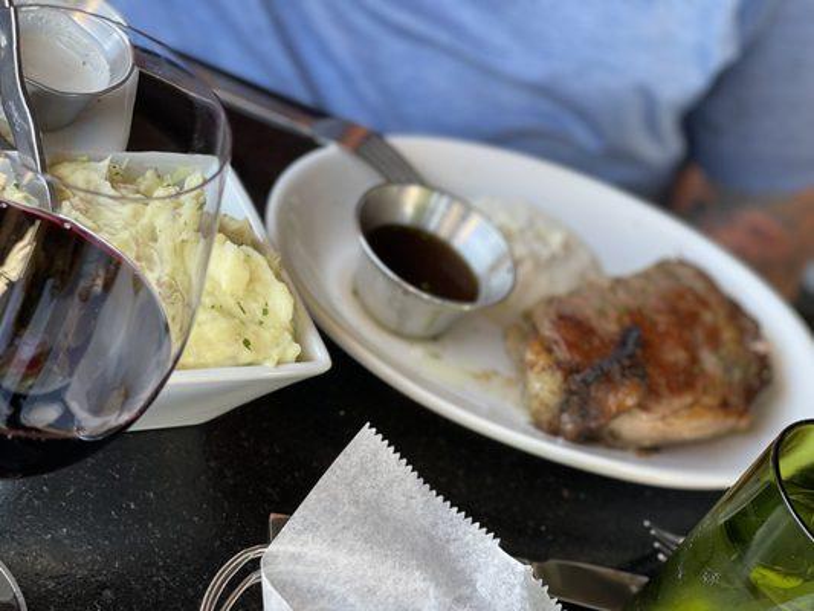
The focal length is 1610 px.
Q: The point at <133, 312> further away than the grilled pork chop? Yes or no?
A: no
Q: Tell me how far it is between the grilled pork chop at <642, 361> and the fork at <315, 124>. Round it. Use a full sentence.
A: The distance of the grilled pork chop at <642, 361> from the fork at <315, 124> is about 22 cm.
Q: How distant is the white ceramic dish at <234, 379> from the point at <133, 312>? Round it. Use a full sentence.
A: distance from the point at <133, 312> to the white ceramic dish at <234, 379> is roughly 7 cm
